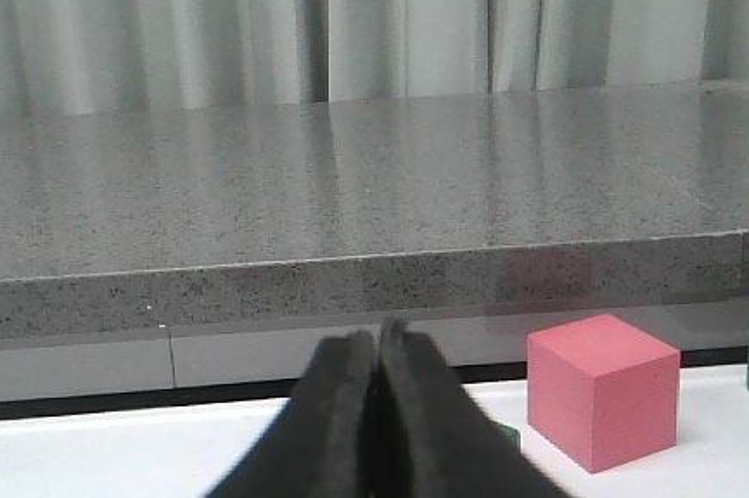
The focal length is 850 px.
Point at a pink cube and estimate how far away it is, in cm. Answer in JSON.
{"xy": [601, 377], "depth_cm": 45.5}
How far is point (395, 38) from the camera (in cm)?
115.9
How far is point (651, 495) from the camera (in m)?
0.45
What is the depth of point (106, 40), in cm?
113.4
